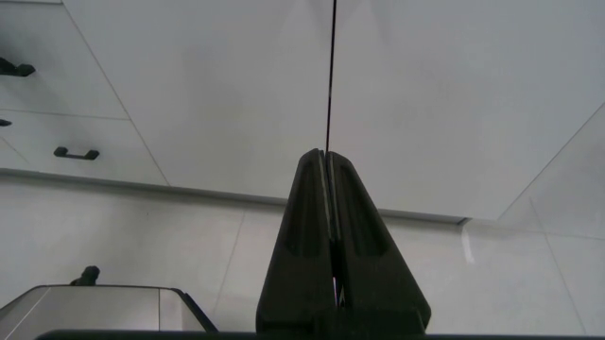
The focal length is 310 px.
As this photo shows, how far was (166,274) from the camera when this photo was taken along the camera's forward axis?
749mm

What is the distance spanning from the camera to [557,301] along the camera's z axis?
0.703 metres

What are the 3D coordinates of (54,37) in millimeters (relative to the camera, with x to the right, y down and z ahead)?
(-396, -217, 492)

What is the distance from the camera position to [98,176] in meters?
0.797

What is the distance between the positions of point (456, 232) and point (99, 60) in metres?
0.886

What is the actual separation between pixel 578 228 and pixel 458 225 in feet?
1.053

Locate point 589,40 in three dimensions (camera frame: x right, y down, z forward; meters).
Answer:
(0.383, -0.175, 0.402)

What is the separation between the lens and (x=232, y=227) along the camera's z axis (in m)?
0.830

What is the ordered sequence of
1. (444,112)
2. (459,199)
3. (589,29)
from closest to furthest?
1. (589,29)
2. (444,112)
3. (459,199)

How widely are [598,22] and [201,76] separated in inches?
22.00

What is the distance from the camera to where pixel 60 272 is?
75.7 centimetres

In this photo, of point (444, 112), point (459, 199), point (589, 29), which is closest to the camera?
point (589, 29)

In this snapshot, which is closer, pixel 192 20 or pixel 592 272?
pixel 192 20

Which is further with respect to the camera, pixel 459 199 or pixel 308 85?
pixel 459 199

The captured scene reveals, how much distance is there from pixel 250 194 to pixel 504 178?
566 millimetres

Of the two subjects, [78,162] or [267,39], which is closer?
[267,39]

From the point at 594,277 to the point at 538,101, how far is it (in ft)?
1.834

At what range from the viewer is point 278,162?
0.665 m

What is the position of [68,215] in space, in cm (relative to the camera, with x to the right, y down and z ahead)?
(-65.0, 12.5, 85.9)

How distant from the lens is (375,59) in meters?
0.458

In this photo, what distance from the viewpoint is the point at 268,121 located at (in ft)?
1.893

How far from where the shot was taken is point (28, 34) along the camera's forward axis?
0.496 metres

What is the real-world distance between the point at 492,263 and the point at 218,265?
0.680 m
